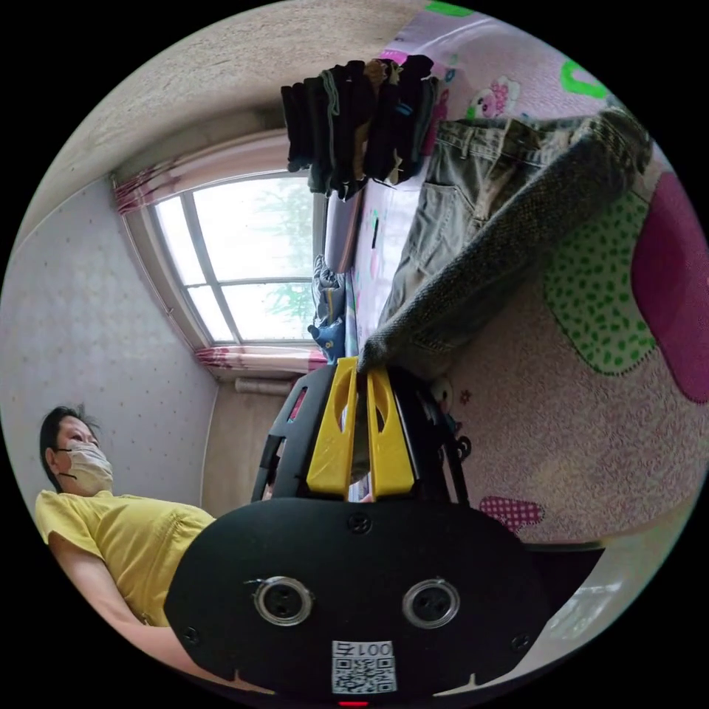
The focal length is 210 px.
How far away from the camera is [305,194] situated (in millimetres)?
1320

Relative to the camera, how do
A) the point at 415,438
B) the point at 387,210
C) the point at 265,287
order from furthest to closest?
the point at 265,287 → the point at 387,210 → the point at 415,438

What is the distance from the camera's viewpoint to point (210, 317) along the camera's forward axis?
2.256m

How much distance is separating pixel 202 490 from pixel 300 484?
3919mm

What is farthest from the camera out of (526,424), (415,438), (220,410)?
(220,410)

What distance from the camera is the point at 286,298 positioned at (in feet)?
7.463

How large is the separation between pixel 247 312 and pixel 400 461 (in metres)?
2.743

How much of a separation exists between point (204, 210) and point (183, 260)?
639 millimetres

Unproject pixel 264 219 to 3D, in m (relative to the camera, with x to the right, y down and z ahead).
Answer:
(-0.798, -1.219, 1.444)

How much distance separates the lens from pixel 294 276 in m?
2.034

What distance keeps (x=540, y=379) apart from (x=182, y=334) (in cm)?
322.9

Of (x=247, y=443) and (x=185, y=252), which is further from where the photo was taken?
(x=247, y=443)

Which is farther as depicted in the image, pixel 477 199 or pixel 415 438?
pixel 477 199

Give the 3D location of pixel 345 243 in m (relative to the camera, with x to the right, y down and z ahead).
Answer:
(-0.079, -0.805, 1.287)

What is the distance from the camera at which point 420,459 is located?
0.214ft

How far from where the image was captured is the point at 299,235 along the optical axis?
1.643 metres

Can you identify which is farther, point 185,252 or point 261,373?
point 261,373

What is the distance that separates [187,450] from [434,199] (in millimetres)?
3558

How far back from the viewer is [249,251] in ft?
5.513

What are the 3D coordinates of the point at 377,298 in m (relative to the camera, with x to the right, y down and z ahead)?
(0.077, -0.244, 0.774)

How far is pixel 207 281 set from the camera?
1826 millimetres

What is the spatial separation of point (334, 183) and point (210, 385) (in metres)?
3.622

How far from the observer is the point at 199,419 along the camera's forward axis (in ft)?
8.526
